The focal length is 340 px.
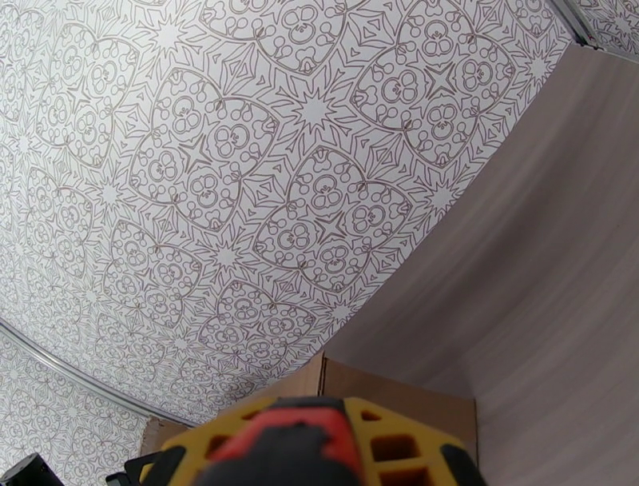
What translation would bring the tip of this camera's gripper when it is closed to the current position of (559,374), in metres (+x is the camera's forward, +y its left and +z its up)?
(0.095, -0.185, -0.051)

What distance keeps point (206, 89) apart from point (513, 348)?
427 millimetres

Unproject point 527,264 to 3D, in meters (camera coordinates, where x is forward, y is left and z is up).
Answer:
(0.265, -0.199, -0.019)

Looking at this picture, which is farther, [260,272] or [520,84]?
[260,272]

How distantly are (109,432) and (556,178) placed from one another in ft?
3.359

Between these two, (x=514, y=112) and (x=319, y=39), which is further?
(x=514, y=112)

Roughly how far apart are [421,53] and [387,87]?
0.062 m

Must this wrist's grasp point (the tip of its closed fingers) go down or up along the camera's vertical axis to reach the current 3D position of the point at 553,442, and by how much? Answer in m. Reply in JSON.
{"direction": "down", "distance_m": 0.096}

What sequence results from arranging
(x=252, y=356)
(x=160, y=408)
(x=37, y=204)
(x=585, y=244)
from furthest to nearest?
(x=160, y=408), (x=252, y=356), (x=37, y=204), (x=585, y=244)

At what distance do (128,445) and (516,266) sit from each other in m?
0.915

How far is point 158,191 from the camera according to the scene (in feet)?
1.407

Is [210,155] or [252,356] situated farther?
[252,356]

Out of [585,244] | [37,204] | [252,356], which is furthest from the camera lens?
[252,356]

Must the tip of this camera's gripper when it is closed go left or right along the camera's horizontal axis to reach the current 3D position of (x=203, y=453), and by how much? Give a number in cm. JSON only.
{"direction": "left", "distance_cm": 2.6}

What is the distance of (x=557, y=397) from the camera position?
176mm

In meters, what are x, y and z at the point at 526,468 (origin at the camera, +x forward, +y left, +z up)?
(0.163, -0.160, -0.169)

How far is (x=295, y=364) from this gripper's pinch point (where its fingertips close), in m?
0.564

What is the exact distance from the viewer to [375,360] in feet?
1.351

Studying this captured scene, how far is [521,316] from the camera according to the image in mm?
246

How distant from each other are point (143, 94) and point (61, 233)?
12.22 inches

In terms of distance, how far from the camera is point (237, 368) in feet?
2.077

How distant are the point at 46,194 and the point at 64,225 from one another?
65 mm

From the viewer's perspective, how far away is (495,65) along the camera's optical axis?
0.330m

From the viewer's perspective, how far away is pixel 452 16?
300 millimetres

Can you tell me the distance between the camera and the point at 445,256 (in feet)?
1.261

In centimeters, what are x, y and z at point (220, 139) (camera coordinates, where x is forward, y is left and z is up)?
(39.2, 11.9, 13.1)

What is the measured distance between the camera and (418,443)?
0.199ft
